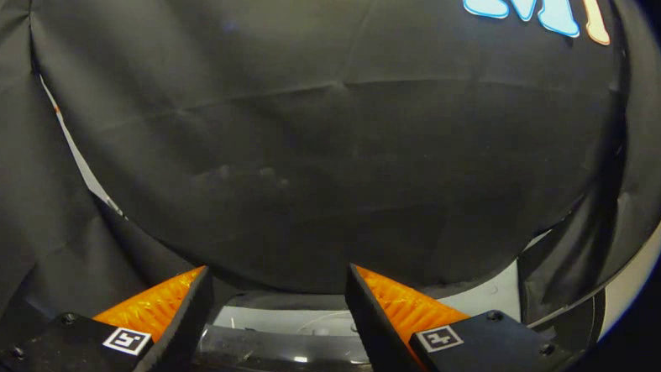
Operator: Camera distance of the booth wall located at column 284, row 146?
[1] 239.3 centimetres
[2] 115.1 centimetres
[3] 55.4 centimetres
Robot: 3
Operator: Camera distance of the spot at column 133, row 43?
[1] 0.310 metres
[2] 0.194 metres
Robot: 1
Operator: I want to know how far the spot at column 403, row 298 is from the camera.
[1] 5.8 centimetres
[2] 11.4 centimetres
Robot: 2
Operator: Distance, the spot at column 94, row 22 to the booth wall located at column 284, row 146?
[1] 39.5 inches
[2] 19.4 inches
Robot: 2
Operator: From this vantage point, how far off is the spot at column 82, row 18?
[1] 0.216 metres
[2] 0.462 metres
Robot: 1
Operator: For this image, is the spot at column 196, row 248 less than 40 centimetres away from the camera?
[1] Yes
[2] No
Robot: 2
